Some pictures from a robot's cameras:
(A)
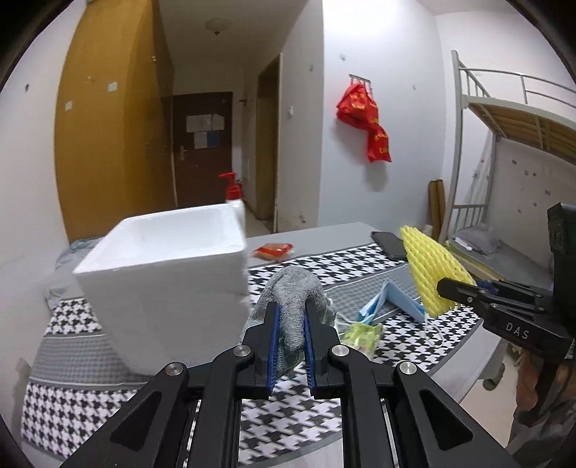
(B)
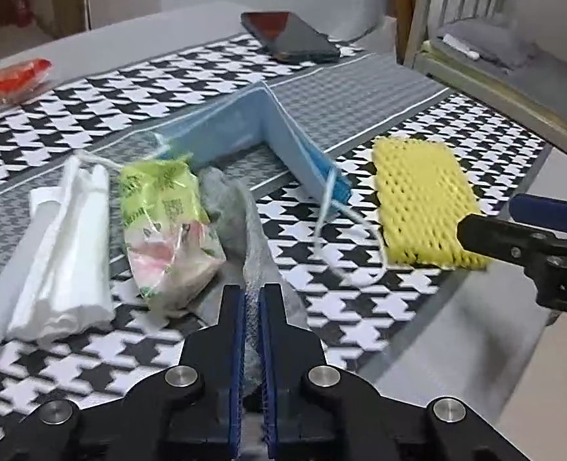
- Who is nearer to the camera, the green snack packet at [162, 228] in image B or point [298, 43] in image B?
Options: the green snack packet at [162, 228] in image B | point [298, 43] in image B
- the green snack packet at [162, 228] in image B
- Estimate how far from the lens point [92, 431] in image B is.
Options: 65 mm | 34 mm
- 65 mm
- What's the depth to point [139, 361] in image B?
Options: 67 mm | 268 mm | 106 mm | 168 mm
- 168 mm
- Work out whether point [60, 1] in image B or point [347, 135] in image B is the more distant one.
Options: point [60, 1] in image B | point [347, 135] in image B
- point [60, 1] in image B
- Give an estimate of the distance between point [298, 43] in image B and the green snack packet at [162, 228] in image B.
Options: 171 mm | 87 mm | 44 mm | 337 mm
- 337 mm
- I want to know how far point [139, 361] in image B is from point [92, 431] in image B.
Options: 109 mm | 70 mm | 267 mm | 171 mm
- 109 mm
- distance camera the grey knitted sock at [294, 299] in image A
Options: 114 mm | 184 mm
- 114 mm
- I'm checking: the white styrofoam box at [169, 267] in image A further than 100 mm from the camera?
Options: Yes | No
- Yes
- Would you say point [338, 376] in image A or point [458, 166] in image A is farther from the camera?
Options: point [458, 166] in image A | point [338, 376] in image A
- point [458, 166] in image A
